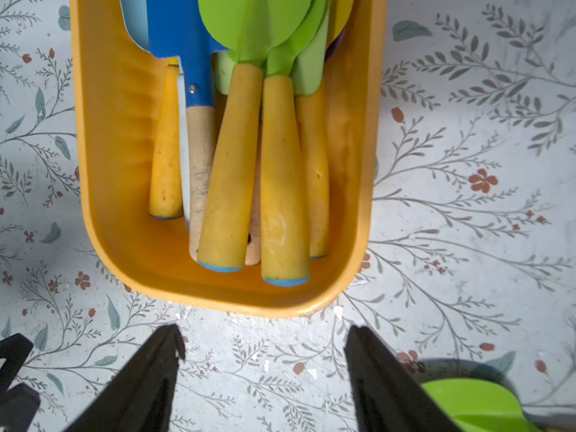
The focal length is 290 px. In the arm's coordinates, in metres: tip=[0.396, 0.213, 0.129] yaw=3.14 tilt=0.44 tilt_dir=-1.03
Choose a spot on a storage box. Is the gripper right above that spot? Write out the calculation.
Storage box: pixel (140, 245)
Spot straight below the gripper: (289, 282)
Offset right in the picture ≈ -0.106 m
Offset up in the picture ≈ -0.001 m
Picture right, in the arm's axes = (cos(yaw), sin(yaw)) = (cos(3.14), sin(3.14)) = (-1.000, 0.002)
Picture up, in the arm's axes = (-sin(yaw), cos(yaw)) = (-0.002, -1.000)
Move = offset right * picture right + offset up * picture up = -0.106 * (-1.000, 0.002) + (-0.001) * (-0.002, -1.000) = (0.106, 0.001) m
New position = tip + move = (0.396, 0.213) + (0.106, 0.001) = (0.502, 0.214) m
Length of the move = sqrt(0.106^2 + 0.001^2) = 0.106 m
Lined up (within 0.02 m)? 0.106 >= 0.02, so no
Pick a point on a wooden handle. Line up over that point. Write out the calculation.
Wooden handle: pixel (285, 216)
Spot straight below the gripper: (289, 282)
Offset right in the picture ≈ -0.004 m
Offset up in the picture ≈ 0.029 m
Picture right, in the arm's axes = (cos(yaw), sin(yaw)) = (cos(3.14), sin(3.14)) = (-1.000, 0.002)
Picture up, in the arm's axes = (-sin(yaw), cos(yaw)) = (-0.002, -1.000)
Move = offset right * picture right + offset up * picture up = -0.004 * (-1.000, 0.002) + 0.029 * (-0.002, -1.000) = (0.004, -0.029) m
New position = tip + move = (0.396, 0.213) + (0.004, -0.029) = (0.400, 0.184) m
Length of the move = sqrt(0.004^2 + (-0.029)^2) = 0.029 m
Lined up to begin with (within 0.02 m)? 0.029 >= 0.02, so no
